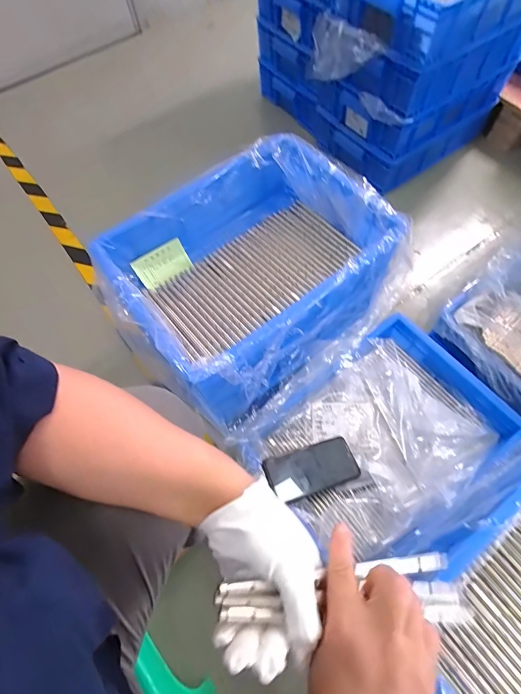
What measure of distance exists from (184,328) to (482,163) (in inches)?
42.06

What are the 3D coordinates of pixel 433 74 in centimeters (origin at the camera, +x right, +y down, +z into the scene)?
(35.7, -56.4, 76.3)

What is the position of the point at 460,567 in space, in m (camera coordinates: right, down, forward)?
(0.249, 0.274, 0.460)

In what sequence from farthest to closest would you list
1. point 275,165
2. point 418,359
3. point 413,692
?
1. point 418,359
2. point 275,165
3. point 413,692

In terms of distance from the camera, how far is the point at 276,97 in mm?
1198

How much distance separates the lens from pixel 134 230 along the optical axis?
600 mm

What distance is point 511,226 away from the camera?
0.995 metres

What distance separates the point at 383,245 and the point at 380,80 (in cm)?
53.2

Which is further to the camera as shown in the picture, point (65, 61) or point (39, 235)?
point (65, 61)

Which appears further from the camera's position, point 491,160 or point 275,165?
point 491,160

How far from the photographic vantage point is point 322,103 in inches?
40.15

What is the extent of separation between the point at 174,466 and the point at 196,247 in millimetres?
497

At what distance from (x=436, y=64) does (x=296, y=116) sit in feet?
1.698

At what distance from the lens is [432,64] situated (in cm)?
74.0

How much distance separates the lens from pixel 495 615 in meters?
0.448

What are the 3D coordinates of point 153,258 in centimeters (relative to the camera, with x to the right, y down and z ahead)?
(-18.8, -15.5, 64.9)

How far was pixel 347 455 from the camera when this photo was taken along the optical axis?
65.1cm

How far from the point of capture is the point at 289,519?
0.936ft

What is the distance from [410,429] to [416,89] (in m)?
0.701

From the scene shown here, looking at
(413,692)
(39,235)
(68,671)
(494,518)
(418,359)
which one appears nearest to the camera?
(68,671)

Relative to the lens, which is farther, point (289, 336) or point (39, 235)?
point (39, 235)

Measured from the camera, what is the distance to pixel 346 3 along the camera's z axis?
79.3 centimetres

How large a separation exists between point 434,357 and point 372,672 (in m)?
0.593
